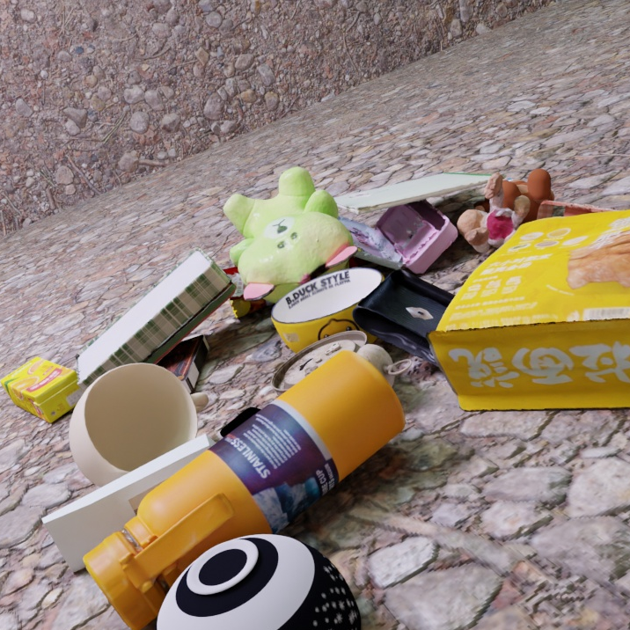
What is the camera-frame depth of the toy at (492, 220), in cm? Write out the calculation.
Opposite edges: (525, 195), (479, 252)
True size across the view ≈ 8.4 cm
Size in pixels = sqrt((525 - 479)^2 + (252 - 195)^2) = 73 px
Focal length ≈ 810 px
Depth = focal length * true size / size in pixels = 810 * 8.4 / 73 = 93.2 cm
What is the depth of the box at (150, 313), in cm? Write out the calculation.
Opposite edges: (82, 386), (219, 266)
True size across the view ≈ 21.1 cm
Size in pixels = sqrt((219 - 82)^2 + (386 - 266)^2) = 182 px
Depth = focal length * true size / size in pixels = 810 * 21.1 / 182 = 93.9 cm
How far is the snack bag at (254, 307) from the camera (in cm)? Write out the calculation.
Opposite edges: (234, 317), (363, 261)
True size across the view ≈ 18.1 cm
Size in pixels = sqrt((363 - 234)^2 + (317 - 261)^2) = 141 px
Depth = focal length * true size / size in pixels = 810 * 18.1 / 141 = 104.0 cm
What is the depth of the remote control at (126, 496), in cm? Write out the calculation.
Opposite edges: (49, 533), (215, 441)
True size across the view ≈ 14.7 cm
Size in pixels = sqrt((215 - 49)^2 + (533 - 441)^2) = 190 px
Depth = focal length * true size / size in pixels = 810 * 14.7 / 190 = 62.7 cm
